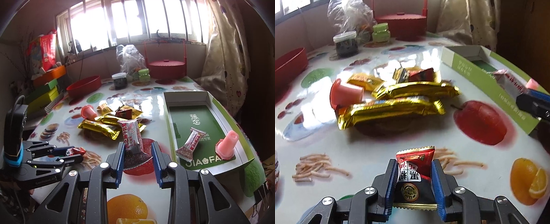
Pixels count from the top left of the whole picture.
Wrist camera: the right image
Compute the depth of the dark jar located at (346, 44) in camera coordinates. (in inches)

13.1 inches or so.

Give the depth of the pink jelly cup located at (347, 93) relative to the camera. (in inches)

It's 7.0 inches away.

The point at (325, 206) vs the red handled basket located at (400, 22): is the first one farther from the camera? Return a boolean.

False

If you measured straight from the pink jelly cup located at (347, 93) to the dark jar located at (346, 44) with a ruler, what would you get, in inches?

roughly 9.7 inches

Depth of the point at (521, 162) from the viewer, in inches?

5.3 inches or so.

